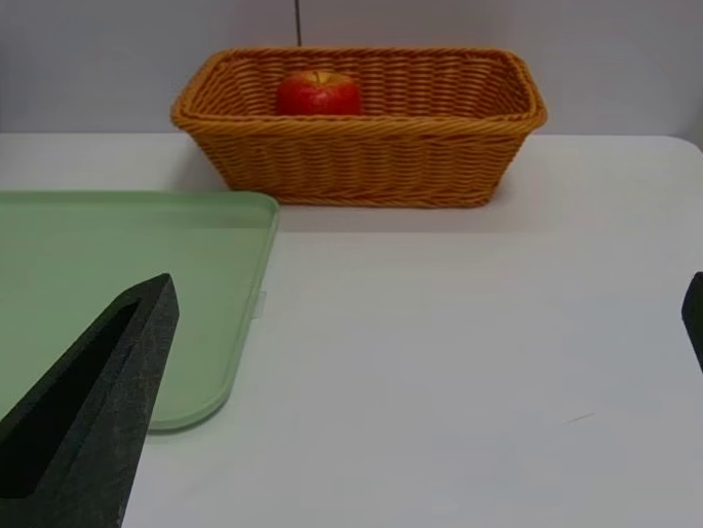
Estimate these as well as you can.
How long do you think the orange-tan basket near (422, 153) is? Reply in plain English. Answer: Based on the photo, the length of the orange-tan basket near (422, 153) is estimated at 26.7 cm.
